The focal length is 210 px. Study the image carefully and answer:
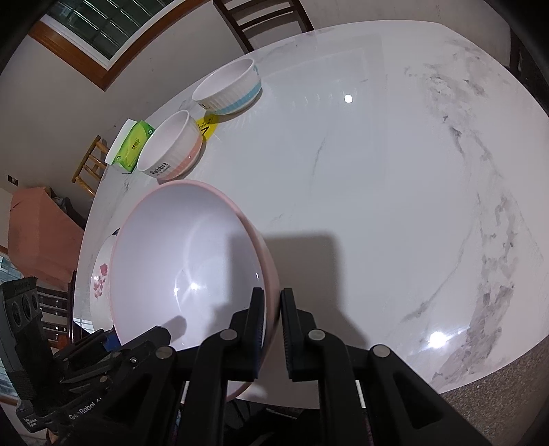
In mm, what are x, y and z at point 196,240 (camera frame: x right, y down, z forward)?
(-65, 3, 177)

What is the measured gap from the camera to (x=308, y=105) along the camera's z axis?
0.761ft

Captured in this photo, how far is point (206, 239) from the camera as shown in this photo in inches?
6.88

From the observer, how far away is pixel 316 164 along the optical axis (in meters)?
0.197

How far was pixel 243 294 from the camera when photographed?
0.544 feet

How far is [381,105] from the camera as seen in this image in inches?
7.32

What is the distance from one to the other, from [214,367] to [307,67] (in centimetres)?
40.2

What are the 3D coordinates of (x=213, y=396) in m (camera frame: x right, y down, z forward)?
(-0.017, 0.045, 0.046)

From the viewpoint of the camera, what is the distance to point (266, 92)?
0.285m

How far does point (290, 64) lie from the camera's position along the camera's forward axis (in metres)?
0.295

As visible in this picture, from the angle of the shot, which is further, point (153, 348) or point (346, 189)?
point (346, 189)

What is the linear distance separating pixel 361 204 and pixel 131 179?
49.2 cm

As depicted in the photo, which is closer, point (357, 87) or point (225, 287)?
point (225, 287)

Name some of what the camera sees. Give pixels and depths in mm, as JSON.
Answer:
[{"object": "tabletop", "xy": [377, 192], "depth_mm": 162}]

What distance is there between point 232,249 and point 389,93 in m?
0.261

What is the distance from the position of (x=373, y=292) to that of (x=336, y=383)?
106 millimetres

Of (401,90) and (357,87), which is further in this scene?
(357,87)

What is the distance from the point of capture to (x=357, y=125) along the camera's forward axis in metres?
0.192
